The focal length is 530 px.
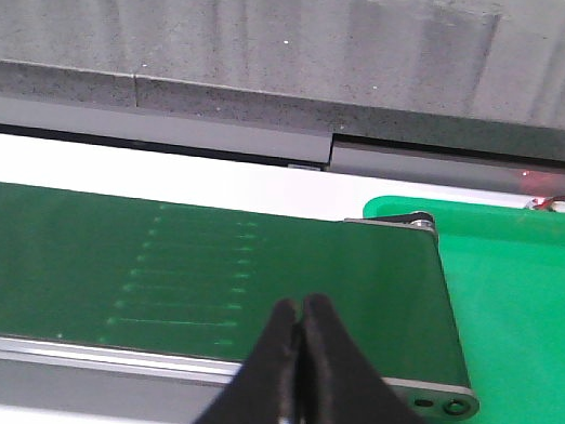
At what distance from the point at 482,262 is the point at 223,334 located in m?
0.295

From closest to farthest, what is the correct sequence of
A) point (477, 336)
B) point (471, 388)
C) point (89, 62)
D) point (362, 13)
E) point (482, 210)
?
point (471, 388), point (477, 336), point (482, 210), point (89, 62), point (362, 13)

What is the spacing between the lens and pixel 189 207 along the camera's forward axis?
436 mm

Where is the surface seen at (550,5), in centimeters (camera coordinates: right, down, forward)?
(49.3, -38.0, 96.4)

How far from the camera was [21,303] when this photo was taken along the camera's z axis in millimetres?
345

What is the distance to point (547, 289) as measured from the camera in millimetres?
496

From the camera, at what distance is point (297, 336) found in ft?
0.308

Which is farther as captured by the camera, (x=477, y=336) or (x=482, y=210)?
(x=482, y=210)

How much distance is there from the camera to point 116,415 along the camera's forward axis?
0.366 m

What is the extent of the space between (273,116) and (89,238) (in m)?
0.255

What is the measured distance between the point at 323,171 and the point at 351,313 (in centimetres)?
28.9

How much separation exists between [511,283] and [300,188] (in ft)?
0.767

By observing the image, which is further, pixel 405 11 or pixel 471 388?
pixel 405 11

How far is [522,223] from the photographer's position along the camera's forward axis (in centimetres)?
53.3

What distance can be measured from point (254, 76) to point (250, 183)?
12.1 centimetres

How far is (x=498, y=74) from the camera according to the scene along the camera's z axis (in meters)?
0.666

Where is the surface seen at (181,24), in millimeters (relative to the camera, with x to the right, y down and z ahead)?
(-133, -247, 700)

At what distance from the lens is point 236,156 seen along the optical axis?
0.624 m

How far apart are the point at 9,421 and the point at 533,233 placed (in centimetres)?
48.0

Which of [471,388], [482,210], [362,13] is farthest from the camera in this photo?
[362,13]

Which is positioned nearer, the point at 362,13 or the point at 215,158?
the point at 215,158

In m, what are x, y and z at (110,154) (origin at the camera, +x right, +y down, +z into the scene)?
(-0.195, -0.066, 0.611)

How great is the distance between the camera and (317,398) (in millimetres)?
80
